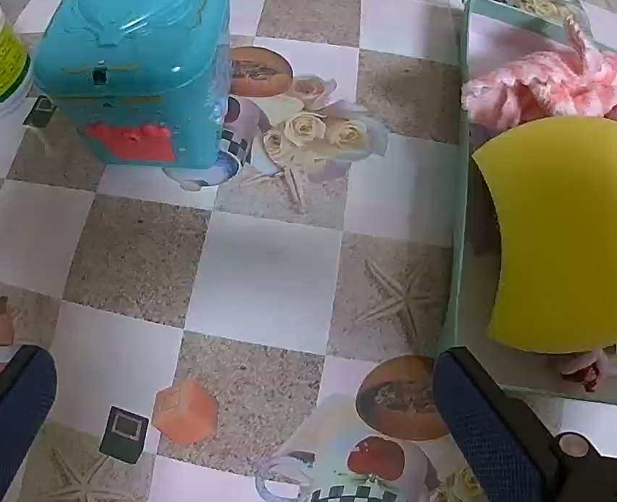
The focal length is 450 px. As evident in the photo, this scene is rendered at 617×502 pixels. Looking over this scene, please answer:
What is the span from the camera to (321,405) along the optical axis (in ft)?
0.64

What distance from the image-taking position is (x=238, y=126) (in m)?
0.24

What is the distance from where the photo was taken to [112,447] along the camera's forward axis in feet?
0.59

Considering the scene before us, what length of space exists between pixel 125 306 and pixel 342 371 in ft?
0.36

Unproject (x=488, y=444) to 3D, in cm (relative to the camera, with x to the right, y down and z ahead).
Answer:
(4.0, 4.2, 8.6)

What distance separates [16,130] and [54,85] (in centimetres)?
11.8

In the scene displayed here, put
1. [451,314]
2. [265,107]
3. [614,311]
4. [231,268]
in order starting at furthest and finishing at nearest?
[265,107], [231,268], [451,314], [614,311]

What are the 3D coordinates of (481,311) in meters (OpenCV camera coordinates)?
(0.087, 0.031, 0.211)

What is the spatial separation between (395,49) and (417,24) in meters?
0.03

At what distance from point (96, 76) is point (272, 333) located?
13.6 centimetres

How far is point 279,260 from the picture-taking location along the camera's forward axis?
0.22 metres

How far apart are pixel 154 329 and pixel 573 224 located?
193mm

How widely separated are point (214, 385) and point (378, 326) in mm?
81

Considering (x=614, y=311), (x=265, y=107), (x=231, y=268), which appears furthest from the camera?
(x=265, y=107)

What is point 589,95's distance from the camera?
0.20 m

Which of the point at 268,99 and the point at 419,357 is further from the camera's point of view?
the point at 268,99

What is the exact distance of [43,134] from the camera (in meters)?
0.23

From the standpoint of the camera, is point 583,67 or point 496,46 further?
point 496,46

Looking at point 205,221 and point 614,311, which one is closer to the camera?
point 614,311

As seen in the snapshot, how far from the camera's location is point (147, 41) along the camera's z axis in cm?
15.0

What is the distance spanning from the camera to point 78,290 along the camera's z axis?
0.20 m

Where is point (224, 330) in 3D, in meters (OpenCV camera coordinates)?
(-0.038, 0.037, 0.204)

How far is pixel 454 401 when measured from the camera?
103 millimetres
